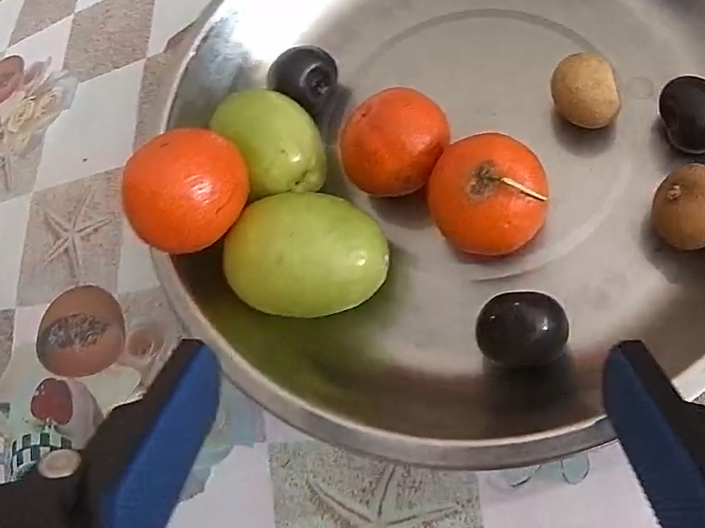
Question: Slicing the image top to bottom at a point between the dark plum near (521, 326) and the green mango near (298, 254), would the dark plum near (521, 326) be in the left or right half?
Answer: Right.

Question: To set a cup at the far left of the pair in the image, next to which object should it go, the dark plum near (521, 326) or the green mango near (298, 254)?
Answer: The green mango.

